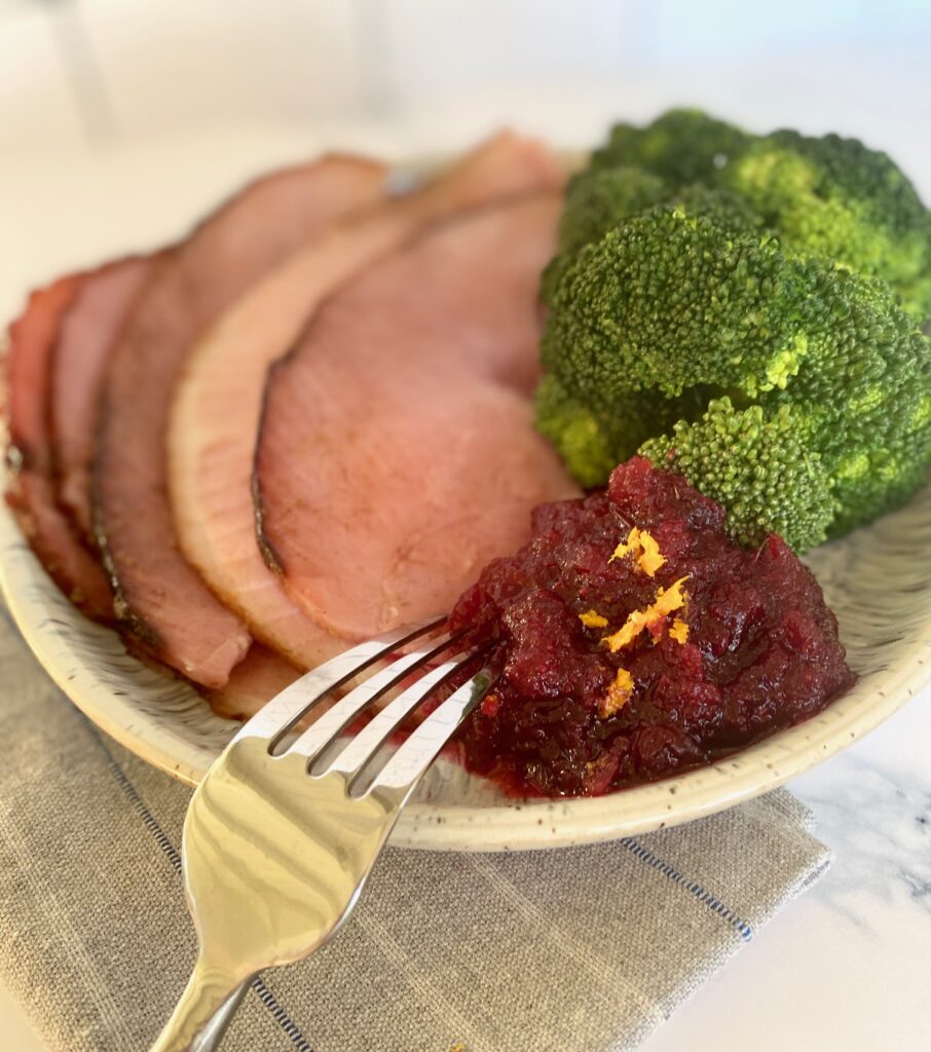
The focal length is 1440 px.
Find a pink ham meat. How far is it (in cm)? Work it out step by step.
Location: (148, 392)
Endpoints: (127, 628), (258, 182)
Apparent size = sqrt((258 - 127)**2 + (628 - 182)**2) = 465 px
Actual size ~ 9.7 cm
Depth = focal length * actual size / apparent size = 1440 * 9.7 / 465 = 30.0 cm
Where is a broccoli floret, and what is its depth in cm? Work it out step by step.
Location: (678, 310)
Endpoints: (548, 316), (832, 304)
Apparent size = sqrt((832 - 548)**2 + (316 - 304)**2) = 284 px
Actual size ~ 4.8 cm
Depth = focal length * actual size / apparent size = 1440 * 4.8 / 284 = 24.3 cm
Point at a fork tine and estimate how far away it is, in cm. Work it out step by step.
Location: (325, 681)
Endpoints: (232, 740), (443, 617)
Apparent size = sqrt((443 - 232)**2 + (740 - 617)**2) = 244 px
Actual size ~ 3.8 cm
Depth = focal length * actual size / apparent size = 1440 * 3.8 / 244 = 22.4 cm
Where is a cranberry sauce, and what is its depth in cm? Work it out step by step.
Location: (639, 641)
Endpoints: (467, 723), (819, 594)
Apparent size = sqrt((819 - 467)**2 + (723 - 594)**2) = 375 px
Actual size ~ 5.9 cm
Depth = focal length * actual size / apparent size = 1440 * 5.9 / 375 = 22.7 cm
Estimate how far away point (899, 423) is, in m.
0.25
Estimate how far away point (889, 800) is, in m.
0.24
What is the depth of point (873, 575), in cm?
25.8
